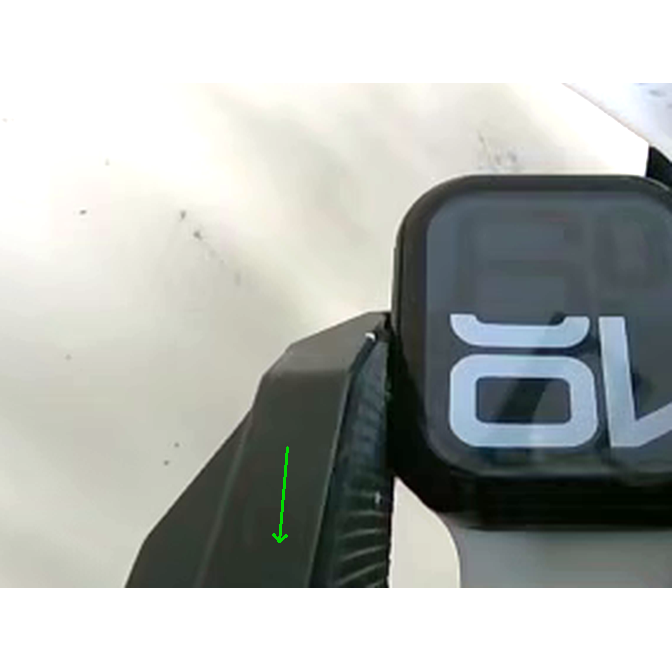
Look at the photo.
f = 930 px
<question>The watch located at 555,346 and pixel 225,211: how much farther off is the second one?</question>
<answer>10.0 cm.</answer>
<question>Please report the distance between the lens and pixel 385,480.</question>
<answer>8.9 cm.</answer>
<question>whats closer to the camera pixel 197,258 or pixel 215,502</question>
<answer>Pixel 215,502.</answer>
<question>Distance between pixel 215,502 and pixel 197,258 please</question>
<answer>11.6 cm.</answer>
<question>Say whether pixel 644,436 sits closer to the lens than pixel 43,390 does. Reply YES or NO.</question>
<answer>YES.</answer>
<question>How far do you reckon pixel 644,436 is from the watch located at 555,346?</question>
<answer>1.3 cm.</answer>
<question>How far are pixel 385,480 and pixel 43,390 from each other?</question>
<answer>8.1 cm.</answer>
